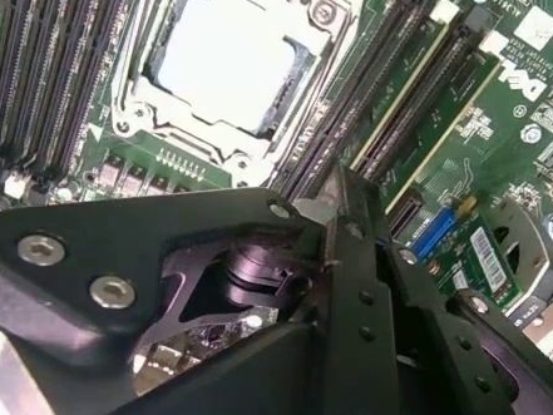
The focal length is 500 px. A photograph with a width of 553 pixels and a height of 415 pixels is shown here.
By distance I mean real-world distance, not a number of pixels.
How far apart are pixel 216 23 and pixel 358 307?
132mm

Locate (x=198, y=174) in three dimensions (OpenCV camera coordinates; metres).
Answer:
(-0.034, -0.014, 0.225)

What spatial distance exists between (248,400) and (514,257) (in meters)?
0.14

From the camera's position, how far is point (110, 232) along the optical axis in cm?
8.6

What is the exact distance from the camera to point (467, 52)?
177 millimetres

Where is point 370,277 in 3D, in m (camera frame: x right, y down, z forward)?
(0.020, 0.015, 0.104)

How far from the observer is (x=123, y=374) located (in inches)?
2.88

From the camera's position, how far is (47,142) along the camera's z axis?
22.2 cm

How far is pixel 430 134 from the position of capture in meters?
0.18

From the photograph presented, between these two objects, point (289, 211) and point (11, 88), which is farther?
point (11, 88)

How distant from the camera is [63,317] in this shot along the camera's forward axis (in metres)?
0.07

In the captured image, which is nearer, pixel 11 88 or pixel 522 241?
pixel 522 241

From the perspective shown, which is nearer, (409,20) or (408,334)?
(408,334)

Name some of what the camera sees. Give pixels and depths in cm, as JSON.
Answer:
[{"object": "socket", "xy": [225, 52], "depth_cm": 18.9}]

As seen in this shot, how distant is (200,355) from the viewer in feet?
0.87

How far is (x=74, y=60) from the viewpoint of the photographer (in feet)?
0.67

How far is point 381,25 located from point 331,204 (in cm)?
7.9

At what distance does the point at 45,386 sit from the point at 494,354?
0.09 m
